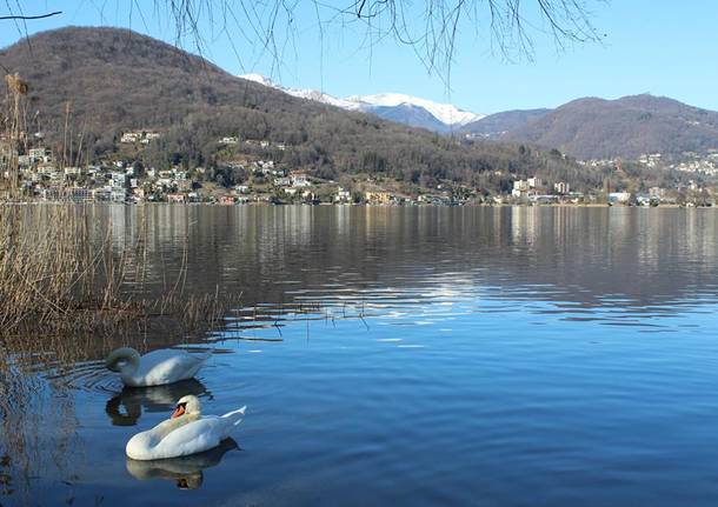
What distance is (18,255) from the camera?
16.7 metres

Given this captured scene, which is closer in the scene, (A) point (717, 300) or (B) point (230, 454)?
(B) point (230, 454)

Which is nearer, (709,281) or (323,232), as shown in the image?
(709,281)

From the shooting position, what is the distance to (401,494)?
9492 millimetres

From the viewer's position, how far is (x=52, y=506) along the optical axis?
357 inches

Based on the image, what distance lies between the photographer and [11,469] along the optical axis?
10.2 metres

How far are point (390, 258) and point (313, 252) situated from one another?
250 inches

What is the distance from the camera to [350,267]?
41469 mm

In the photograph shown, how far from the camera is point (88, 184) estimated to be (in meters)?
22.1

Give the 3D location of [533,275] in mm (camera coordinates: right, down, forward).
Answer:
(8572, 1097, 38281)

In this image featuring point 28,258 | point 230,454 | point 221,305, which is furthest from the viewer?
point 221,305

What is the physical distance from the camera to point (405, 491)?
959 centimetres

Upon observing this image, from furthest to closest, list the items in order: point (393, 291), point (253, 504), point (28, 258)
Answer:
point (393, 291) > point (28, 258) > point (253, 504)

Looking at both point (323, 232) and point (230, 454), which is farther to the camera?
point (323, 232)

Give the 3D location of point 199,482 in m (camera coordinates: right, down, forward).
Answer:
(-2.02, 2.91, 9.90)

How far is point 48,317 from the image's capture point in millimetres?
19656

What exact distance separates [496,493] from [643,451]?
115 inches

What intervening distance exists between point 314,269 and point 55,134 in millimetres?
21386

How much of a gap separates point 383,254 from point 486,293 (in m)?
19.7

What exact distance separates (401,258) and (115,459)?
37721 mm

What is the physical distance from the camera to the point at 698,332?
72.2 feet

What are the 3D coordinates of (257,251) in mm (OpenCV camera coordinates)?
(-6815, -158, 52250)

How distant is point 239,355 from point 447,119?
13.4 m
